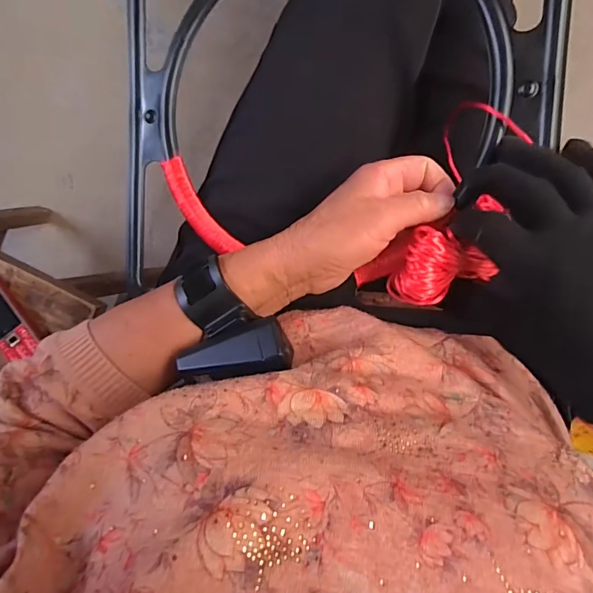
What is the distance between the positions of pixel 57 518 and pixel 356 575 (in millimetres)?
137

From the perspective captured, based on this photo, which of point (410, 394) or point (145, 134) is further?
point (145, 134)

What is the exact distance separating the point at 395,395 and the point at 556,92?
0.722 ft

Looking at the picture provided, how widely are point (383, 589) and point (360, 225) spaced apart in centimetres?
18.7

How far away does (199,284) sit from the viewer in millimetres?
281

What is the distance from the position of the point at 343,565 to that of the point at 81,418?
19.2cm

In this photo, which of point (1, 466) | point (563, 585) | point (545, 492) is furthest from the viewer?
point (1, 466)

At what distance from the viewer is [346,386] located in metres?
0.24

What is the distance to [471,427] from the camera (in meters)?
0.24

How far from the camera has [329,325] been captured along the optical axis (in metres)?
0.29

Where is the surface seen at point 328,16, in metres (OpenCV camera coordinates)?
(0.025, -0.221, 0.334)

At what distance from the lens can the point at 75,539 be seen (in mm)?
196

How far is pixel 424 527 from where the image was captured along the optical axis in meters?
0.18

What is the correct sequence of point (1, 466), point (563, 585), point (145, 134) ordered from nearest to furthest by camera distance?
1. point (563, 585)
2. point (1, 466)
3. point (145, 134)

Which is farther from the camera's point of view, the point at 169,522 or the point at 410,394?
the point at 410,394

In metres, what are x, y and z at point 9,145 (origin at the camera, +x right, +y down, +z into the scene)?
(-0.653, -0.342, 0.961)

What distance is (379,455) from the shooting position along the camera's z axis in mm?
213

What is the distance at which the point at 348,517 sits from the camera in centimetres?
18.7

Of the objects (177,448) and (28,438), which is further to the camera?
(28,438)

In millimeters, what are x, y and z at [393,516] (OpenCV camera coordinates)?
(43, 98, 187)

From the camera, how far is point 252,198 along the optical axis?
36.2 cm

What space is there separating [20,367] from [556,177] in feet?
1.18

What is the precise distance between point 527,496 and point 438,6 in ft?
1.24
